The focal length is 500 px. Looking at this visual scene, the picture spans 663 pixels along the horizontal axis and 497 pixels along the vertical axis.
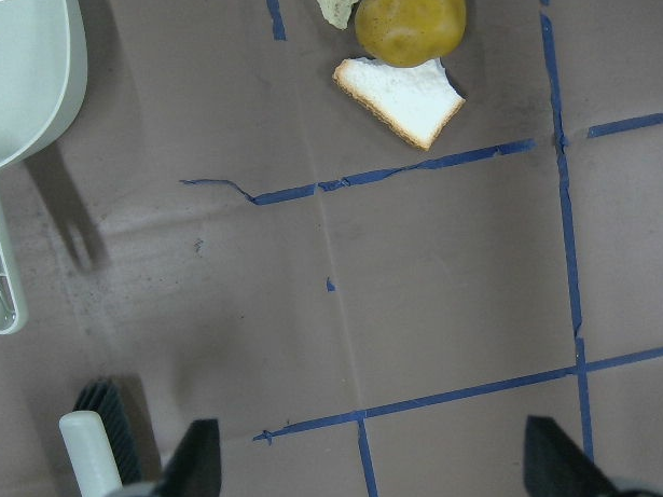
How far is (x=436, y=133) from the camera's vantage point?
0.45 metres

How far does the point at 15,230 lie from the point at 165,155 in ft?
0.52

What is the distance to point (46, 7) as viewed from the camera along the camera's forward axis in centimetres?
42.9

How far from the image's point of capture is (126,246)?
47.8cm

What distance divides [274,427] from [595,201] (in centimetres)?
39.4

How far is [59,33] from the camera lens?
1.423 feet

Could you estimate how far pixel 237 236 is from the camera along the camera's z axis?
480 mm

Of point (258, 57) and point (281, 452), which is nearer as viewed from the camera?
point (258, 57)

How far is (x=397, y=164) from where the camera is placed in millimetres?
472

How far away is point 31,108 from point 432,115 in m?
0.36

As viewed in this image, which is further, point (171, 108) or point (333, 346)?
point (333, 346)

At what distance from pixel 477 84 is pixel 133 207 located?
0.34 meters

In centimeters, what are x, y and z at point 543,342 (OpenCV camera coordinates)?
(21.8, 9.6, 51.4)

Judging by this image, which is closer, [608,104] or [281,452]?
[608,104]

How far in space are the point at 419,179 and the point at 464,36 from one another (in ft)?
0.44

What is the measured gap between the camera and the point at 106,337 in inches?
19.53

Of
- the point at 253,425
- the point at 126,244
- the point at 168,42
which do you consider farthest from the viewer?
the point at 253,425

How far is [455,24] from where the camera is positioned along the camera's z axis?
1.317 ft

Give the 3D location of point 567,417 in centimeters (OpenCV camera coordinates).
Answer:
(25.2, 18.1, 53.3)

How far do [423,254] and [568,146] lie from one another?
6.73 inches

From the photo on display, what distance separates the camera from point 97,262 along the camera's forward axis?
48.0 cm

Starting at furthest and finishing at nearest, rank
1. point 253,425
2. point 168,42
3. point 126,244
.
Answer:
1. point 253,425
2. point 126,244
3. point 168,42

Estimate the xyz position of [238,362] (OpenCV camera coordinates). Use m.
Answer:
(-0.093, 0.115, 0.506)
